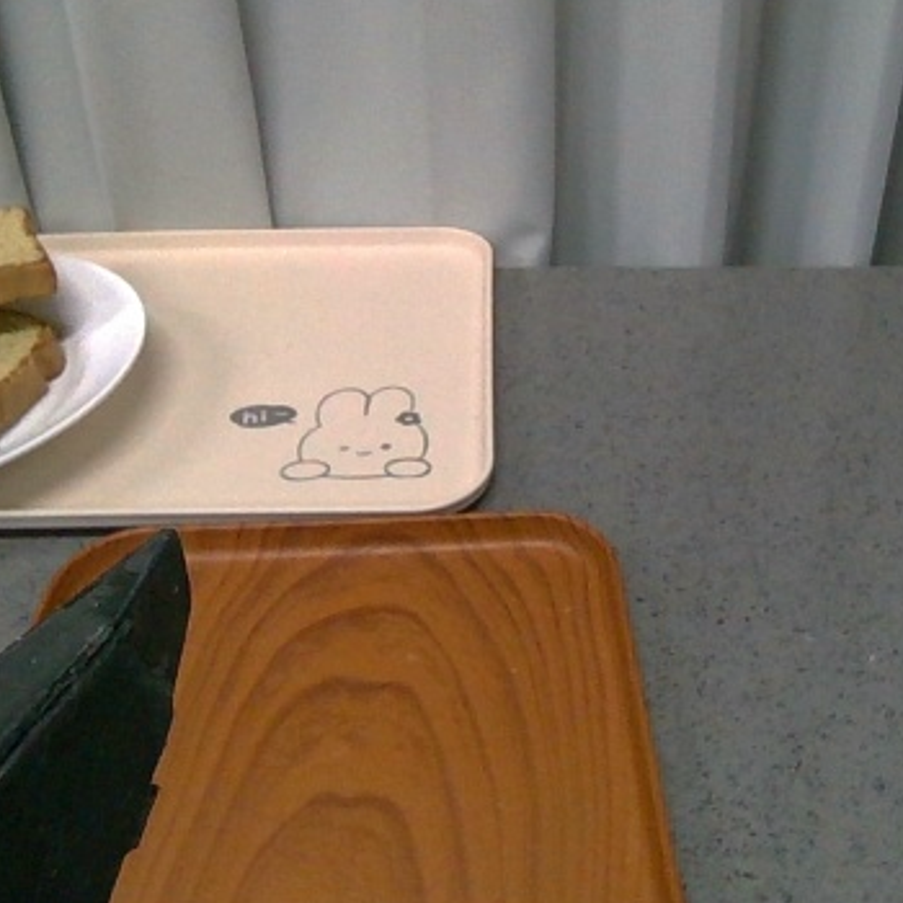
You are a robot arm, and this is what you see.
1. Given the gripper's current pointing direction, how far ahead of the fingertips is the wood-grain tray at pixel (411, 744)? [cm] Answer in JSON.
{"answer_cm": 15.4}
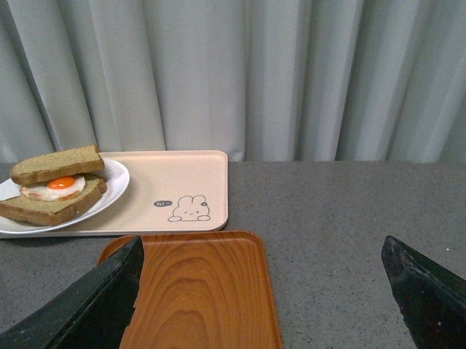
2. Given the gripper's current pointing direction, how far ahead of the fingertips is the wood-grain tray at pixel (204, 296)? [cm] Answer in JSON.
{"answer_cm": 15.3}
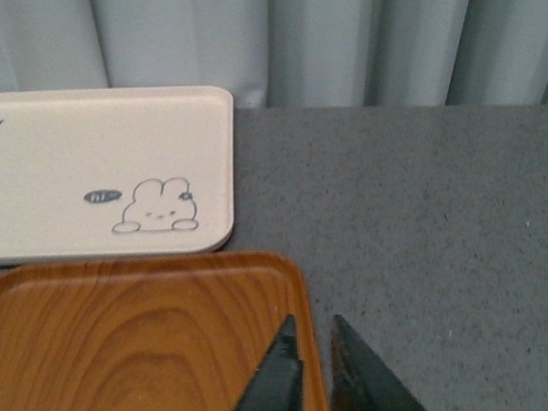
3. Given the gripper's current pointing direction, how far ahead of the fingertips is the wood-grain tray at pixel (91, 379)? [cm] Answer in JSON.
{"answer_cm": 13.3}
